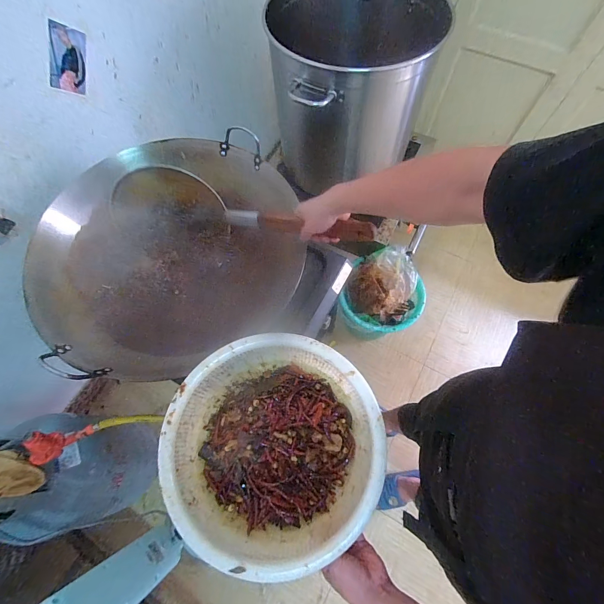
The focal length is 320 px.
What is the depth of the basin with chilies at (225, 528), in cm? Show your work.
Edges: (272, 334), (272, 584)
Physical size ≈ 42.5 cm
Apparent size = 584 - 334 = 250 px
Depth = focal length · physical size / apparent size = 320 · 42.5 / 250 = 54.4 cm
